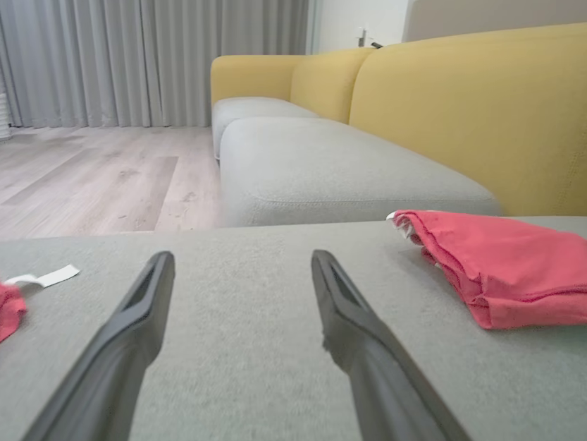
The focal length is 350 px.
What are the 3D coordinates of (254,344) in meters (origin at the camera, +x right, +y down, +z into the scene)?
(-0.028, 0.091, 0.247)

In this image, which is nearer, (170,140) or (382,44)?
(382,44)

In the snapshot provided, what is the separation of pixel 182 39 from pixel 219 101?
3.680ft

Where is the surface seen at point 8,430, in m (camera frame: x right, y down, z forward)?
(-0.163, 0.121, 0.167)

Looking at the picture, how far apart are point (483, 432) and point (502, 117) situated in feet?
2.70

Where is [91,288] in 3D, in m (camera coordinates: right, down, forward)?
(-0.186, 0.063, 0.293)

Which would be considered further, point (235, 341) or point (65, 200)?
point (65, 200)

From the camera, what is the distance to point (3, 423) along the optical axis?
6.68 inches

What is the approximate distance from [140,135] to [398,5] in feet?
7.25

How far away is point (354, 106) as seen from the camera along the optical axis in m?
1.68

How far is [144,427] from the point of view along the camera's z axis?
0.595ft

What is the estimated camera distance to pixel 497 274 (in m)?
0.29

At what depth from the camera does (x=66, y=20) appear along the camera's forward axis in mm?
2941

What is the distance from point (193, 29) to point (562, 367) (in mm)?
3748

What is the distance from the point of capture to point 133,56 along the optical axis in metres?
3.20

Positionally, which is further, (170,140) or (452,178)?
(170,140)

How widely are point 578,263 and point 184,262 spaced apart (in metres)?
0.34

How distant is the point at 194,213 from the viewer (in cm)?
143.2

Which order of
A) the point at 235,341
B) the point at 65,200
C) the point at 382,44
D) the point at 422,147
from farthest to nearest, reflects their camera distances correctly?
the point at 382,44 > the point at 65,200 > the point at 422,147 > the point at 235,341

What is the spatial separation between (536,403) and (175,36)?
3.78 metres

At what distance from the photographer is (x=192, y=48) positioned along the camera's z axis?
3.31m

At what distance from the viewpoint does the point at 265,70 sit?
2.80 m

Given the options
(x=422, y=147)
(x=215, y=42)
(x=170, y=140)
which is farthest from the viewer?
(x=215, y=42)
